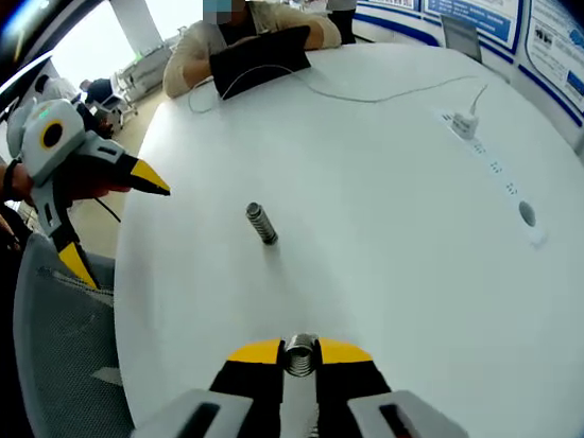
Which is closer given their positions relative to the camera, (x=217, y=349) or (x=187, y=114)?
(x=217, y=349)

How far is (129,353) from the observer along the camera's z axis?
0.184 metres

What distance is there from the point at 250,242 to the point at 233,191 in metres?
0.080

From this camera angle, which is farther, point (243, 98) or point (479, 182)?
point (243, 98)

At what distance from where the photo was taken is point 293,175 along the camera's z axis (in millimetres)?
272

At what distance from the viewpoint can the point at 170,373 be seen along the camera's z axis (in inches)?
6.66

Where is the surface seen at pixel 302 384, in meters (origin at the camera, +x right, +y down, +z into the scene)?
(0.007, 0.141, 0.153)

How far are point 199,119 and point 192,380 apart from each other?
1.485 ft

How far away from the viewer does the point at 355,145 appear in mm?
283

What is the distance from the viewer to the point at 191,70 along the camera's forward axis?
1.569ft

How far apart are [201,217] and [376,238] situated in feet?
0.675

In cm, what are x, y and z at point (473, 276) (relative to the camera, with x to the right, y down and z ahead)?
(18.6, 5.5, 16.8)

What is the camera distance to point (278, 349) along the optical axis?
86mm

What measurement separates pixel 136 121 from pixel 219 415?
11.911ft

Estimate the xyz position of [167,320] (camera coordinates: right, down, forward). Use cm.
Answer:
(-14.0, 11.0, 20.2)

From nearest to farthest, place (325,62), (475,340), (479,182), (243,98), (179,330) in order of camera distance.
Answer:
1. (475,340)
2. (179,330)
3. (479,182)
4. (243,98)
5. (325,62)

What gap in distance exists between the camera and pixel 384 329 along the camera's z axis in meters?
0.165

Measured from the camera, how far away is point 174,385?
162mm

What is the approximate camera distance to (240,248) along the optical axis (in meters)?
0.232

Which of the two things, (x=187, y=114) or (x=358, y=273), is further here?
(x=187, y=114)

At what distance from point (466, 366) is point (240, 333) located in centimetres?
22.3

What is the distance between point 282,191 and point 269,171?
0.041 m

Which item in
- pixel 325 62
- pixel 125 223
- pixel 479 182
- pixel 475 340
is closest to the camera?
pixel 475 340
